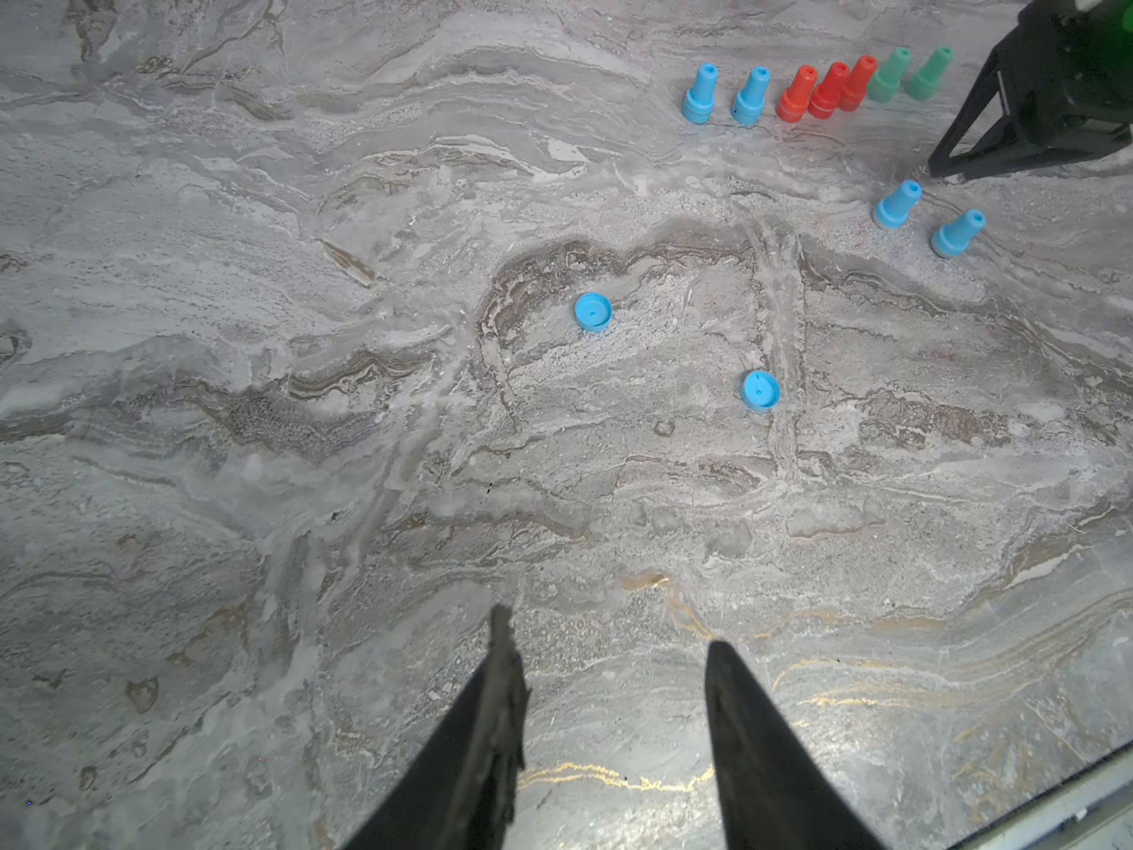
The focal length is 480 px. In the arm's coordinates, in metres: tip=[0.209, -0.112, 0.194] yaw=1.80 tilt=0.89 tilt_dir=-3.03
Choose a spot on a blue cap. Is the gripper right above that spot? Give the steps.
Blue cap: at (759, 384)
Where the gripper would land: (567, 642)
Error right in the picture ≈ 0.129 m
Error up in the picture ≈ 0.153 m
Picture right, in the arm's axes = (cos(yaw), sin(yaw)) = (cos(1.80), sin(1.80)) = (-0.227, 0.974)
Picture up, in the arm's axes = (-sin(yaw), cos(yaw)) = (-0.974, -0.227)
Move = error right × picture right + error up × picture up = 0.129 × (-0.227, 0.974) + 0.153 × (-0.974, -0.227) = (-0.178, 0.091) m
Target = tip + move = (0.209, -0.112) + (-0.178, 0.091) = (0.031, -0.021) m
Distance to move = √((-0.178)² + 0.091²) = 0.200 m
Lined up (within 0.02 m)? 0.200 ≥ 0.02, so no
